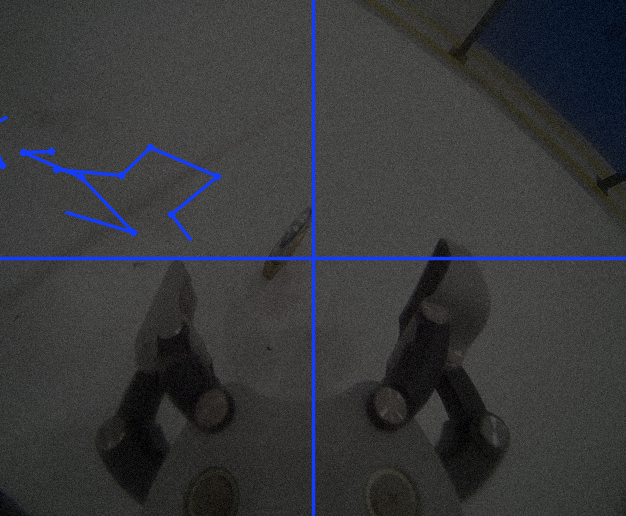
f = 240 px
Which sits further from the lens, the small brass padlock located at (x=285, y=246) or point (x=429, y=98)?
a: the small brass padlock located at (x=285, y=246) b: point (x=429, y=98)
b: point (x=429, y=98)
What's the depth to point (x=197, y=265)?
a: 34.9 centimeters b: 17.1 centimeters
b: 17.1 centimeters
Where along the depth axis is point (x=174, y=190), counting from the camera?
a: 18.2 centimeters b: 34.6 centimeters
a: 18.2 centimeters
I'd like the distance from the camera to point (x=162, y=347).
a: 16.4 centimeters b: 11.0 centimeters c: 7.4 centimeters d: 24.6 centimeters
c: 7.4 centimeters
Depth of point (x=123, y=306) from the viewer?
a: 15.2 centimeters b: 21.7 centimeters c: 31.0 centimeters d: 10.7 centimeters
a: 15.2 centimeters
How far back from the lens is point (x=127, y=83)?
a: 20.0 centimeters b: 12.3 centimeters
a: 20.0 centimeters
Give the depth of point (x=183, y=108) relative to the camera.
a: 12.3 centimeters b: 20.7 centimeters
b: 20.7 centimeters
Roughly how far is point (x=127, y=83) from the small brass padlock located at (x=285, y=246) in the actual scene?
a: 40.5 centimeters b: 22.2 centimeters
b: 22.2 centimeters
